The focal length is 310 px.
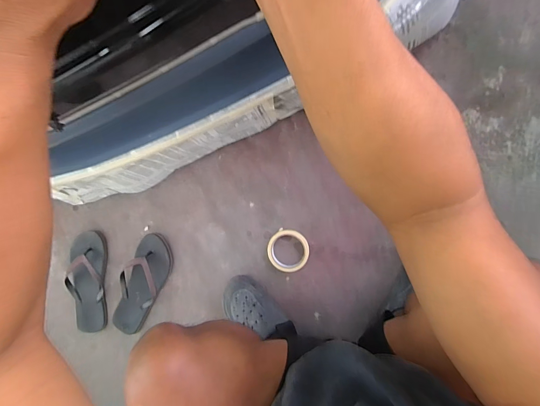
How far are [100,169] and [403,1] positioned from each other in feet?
2.025

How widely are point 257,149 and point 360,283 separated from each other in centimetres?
39.7

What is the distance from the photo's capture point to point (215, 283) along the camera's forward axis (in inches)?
30.40

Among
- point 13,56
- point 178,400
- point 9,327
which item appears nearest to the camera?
point 13,56

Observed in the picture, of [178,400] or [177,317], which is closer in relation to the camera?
[178,400]

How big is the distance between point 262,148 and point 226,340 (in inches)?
17.66

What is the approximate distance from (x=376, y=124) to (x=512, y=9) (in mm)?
719

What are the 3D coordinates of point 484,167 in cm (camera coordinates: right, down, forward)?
(46.1, -7.7, 66.5)

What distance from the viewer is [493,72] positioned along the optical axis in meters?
0.651

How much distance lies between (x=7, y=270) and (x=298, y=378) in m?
0.310

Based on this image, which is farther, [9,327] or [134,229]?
[134,229]

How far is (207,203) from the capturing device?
767 mm

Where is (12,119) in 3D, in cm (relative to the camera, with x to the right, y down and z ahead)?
(-15.0, -4.9, 18.0)

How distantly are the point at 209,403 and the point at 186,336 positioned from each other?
0.083 m

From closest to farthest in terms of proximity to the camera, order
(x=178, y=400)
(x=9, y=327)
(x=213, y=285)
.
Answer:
(x=9, y=327) → (x=178, y=400) → (x=213, y=285)

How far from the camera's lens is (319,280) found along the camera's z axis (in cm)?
73.6

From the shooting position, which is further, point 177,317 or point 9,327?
point 177,317

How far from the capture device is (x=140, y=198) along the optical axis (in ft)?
2.602

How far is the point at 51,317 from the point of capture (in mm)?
839

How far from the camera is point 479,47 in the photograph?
0.654 m

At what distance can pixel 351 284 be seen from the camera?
2.374 feet

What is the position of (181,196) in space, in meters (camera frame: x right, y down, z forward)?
(-0.222, -0.017, 0.779)

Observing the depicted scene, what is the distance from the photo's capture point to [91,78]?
32.3cm
